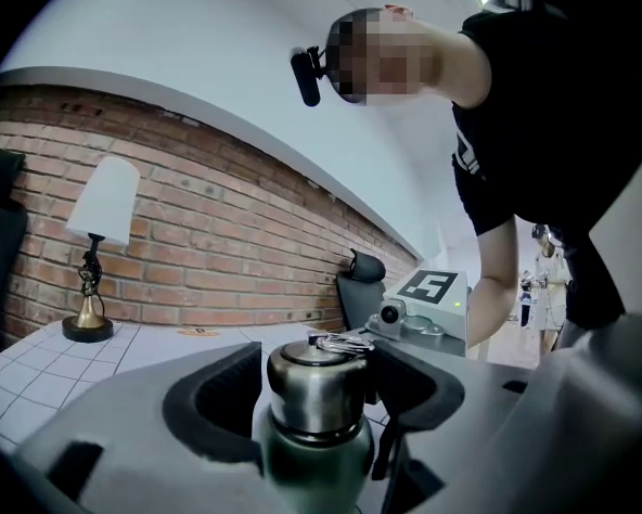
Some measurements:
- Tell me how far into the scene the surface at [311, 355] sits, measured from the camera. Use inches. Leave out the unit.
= 3.5
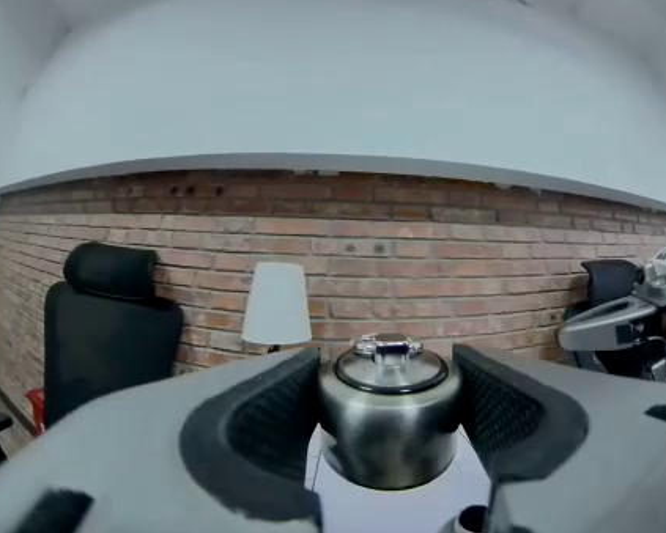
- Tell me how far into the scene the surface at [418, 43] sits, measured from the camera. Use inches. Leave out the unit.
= 24.0
